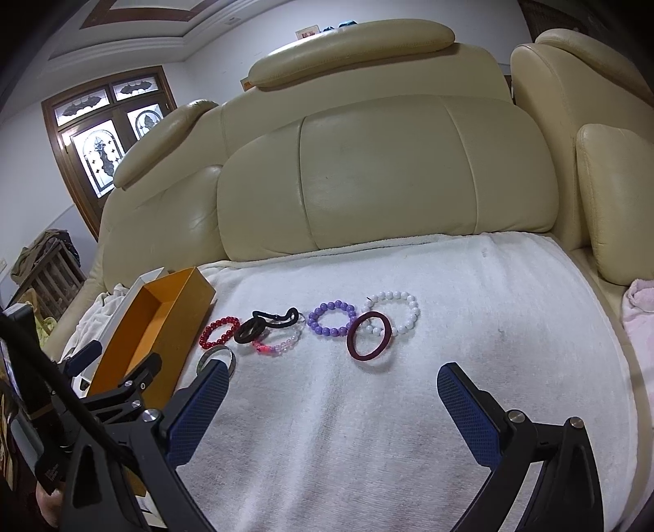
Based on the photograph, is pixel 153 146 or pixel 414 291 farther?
pixel 153 146

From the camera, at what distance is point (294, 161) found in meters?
0.401

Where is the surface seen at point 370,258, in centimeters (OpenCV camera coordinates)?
(6.0, -4.6, 37.5)

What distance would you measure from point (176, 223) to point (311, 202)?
396mm

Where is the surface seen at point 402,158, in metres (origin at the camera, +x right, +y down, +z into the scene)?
(0.112, -0.204, 0.344)

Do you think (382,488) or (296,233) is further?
(296,233)

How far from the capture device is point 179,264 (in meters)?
0.555

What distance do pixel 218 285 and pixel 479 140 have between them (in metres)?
0.538

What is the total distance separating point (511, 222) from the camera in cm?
33.1

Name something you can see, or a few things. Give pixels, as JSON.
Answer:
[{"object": "dark red bangle", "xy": [369, 337]}, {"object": "pink cloth", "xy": [641, 299]}]

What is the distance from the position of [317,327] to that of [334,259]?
15.0 centimetres

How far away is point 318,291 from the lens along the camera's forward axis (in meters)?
0.348

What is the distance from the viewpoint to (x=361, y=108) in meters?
0.371

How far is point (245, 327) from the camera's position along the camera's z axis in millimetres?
312

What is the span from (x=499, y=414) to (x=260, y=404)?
230mm

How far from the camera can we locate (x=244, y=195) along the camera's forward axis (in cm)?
46.2

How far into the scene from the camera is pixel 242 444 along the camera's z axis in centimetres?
20.4

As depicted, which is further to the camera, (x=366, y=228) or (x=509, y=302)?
(x=366, y=228)
